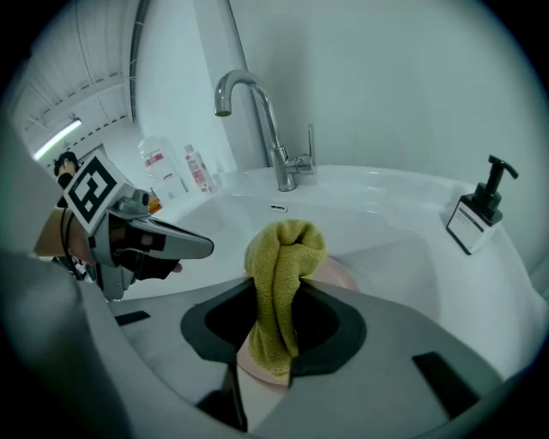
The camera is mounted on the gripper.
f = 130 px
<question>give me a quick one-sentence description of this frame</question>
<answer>A gripper holds a yellow-green cloth over a white sink with a pinkish dish in it, with a second gripper on the left and a faucet and bottles around the basin.</answer>
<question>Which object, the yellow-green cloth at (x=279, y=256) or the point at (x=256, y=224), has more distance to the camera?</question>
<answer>From the camera's viewpoint, the farther of the yellow-green cloth at (x=279, y=256) and the point at (x=256, y=224) is the point at (x=256, y=224).</answer>
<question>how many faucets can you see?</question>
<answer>just one</answer>
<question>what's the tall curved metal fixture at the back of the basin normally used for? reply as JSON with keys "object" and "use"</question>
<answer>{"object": "faucet", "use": "dispensing water into the sink"}</answer>
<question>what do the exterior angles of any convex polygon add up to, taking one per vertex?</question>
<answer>They always add up to 360 degrees.</answer>
